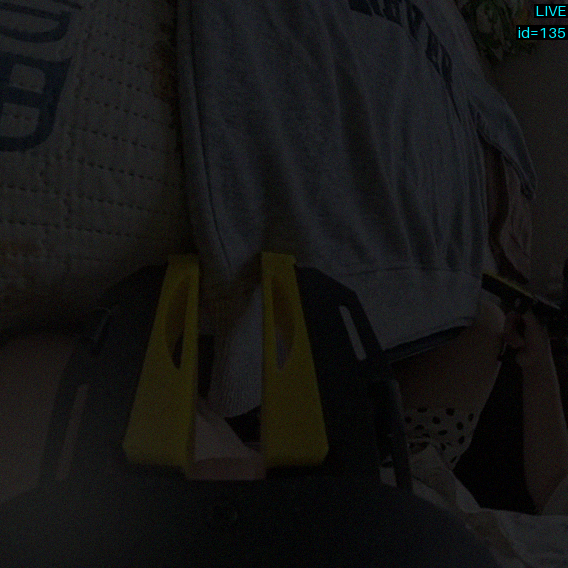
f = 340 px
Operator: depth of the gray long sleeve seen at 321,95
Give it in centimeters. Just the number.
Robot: 25.0
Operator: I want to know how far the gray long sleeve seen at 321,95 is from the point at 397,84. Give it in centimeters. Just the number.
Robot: 17.8
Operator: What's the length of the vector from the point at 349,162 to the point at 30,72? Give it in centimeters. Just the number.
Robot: 24.2
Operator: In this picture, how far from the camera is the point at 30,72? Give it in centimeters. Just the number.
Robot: 10.8
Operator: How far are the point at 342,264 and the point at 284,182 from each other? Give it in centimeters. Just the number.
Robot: 8.3
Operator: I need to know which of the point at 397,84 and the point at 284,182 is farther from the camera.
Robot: point at 397,84
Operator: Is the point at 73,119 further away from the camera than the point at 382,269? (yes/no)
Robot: No.
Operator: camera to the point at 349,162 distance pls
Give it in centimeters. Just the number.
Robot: 27.5
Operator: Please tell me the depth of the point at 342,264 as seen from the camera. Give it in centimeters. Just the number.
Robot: 25.7
